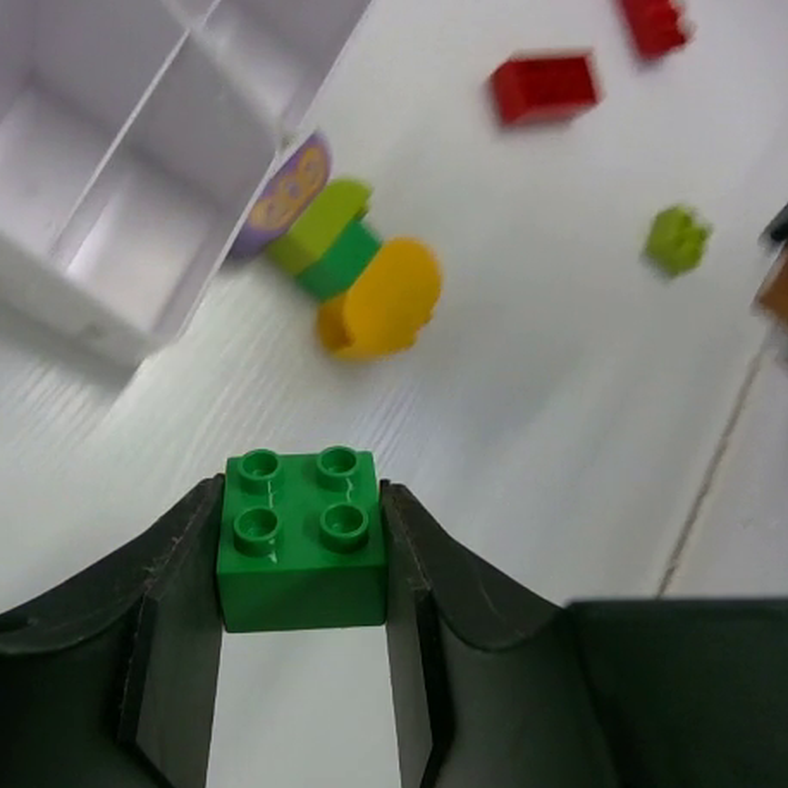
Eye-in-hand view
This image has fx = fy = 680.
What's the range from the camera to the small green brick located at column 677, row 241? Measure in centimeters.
43.4 cm

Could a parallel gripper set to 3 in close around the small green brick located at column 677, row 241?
yes

